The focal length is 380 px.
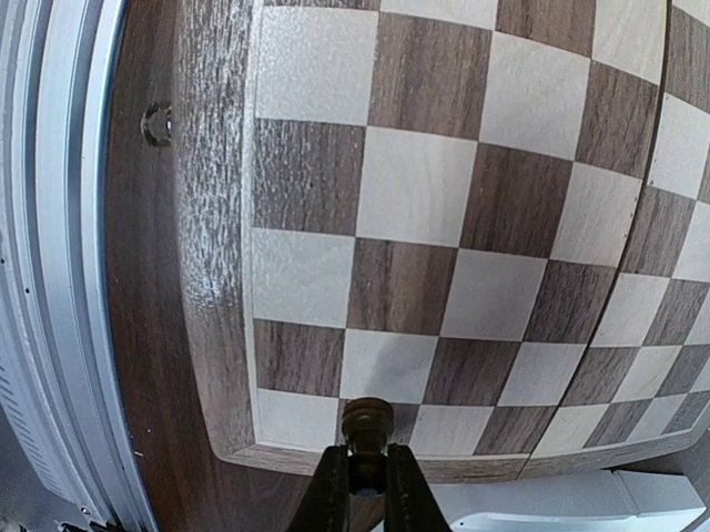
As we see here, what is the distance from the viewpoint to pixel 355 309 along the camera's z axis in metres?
0.11

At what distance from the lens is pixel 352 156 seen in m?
0.10

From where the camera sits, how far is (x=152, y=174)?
121 mm

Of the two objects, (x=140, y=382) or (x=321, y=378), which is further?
(x=140, y=382)

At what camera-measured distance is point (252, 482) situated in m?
0.19

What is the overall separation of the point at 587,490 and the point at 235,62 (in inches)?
10.55

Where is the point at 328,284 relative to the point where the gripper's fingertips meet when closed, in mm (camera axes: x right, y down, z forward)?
(-11, -48, 18)

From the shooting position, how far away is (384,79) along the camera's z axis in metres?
0.09

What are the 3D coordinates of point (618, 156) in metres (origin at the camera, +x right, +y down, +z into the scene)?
(0.077, -0.032, 0.091)

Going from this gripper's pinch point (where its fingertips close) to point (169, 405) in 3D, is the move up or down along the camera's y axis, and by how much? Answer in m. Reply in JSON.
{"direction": "down", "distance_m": 0.019}

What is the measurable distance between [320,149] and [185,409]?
15.1 cm

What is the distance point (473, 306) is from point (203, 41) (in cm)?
11.0

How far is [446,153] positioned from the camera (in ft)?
0.31

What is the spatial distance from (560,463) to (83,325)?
0.803ft

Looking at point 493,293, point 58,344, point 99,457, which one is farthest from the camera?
point 99,457

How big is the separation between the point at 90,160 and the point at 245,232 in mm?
80

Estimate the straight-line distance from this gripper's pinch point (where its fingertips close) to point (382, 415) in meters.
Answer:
0.01

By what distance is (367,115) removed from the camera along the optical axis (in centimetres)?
9.1

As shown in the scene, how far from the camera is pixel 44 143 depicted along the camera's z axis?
11.3 centimetres

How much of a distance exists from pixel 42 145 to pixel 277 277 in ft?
0.40

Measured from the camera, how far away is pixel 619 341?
11.8 centimetres

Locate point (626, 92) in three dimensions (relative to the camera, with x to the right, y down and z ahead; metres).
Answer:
(0.078, -0.050, 0.083)

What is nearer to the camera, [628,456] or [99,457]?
[628,456]

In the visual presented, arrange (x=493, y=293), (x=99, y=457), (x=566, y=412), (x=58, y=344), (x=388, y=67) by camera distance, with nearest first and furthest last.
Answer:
(x=388, y=67) < (x=493, y=293) < (x=566, y=412) < (x=58, y=344) < (x=99, y=457)

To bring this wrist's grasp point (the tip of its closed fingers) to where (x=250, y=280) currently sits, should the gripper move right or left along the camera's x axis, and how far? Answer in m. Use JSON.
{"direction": "left", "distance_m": 0.035}

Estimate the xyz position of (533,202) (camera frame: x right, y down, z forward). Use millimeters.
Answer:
(49, -17, 98)
